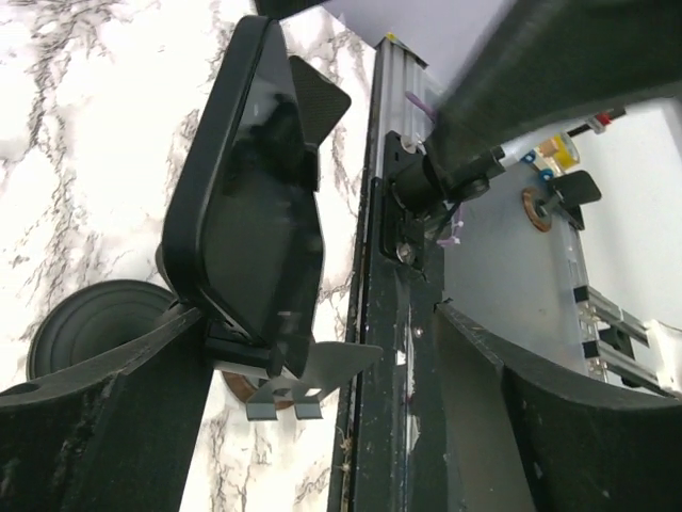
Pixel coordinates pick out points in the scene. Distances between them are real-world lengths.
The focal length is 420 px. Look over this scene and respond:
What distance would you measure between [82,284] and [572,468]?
32.2cm

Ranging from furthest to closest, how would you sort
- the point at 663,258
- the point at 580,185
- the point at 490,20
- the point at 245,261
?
the point at 663,258, the point at 580,185, the point at 490,20, the point at 245,261

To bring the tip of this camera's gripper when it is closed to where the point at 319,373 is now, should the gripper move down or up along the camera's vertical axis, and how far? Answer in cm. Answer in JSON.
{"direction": "down", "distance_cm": 6.4}

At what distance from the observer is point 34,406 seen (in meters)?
0.062

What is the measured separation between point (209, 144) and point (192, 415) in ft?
0.268

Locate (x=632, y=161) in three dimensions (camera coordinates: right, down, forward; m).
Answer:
(1.664, -0.573, 2.380)

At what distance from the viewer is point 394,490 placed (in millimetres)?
403

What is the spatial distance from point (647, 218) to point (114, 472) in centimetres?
275.0

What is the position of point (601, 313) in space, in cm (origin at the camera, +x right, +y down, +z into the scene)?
(51.7, 10.4, 82.9)

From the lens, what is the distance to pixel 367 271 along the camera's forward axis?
478 millimetres

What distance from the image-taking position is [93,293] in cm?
28.8

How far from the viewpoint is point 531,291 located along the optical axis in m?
0.703

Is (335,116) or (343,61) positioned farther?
(343,61)

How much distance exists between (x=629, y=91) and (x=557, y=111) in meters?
0.020

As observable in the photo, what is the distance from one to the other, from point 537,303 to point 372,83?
448 millimetres

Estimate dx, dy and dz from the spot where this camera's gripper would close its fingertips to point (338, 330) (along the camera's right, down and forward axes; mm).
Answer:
(1, 51, 276)

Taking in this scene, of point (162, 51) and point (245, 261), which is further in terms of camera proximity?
point (162, 51)

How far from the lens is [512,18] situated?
0.072m

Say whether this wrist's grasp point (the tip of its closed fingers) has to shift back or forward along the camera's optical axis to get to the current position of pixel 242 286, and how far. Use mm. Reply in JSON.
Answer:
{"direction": "back", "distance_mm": 48}

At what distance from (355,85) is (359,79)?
0.061 ft

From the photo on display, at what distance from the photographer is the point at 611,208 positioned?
2.415 m

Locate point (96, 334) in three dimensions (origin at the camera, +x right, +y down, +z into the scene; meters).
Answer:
(-0.168, 0.050, 0.281)

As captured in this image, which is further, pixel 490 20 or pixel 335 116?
pixel 490 20

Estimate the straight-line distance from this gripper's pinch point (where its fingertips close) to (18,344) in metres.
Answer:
0.232

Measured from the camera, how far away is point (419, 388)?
0.465 m

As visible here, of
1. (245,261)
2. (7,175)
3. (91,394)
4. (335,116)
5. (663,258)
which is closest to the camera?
(91,394)

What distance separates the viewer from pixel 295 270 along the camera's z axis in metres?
0.154
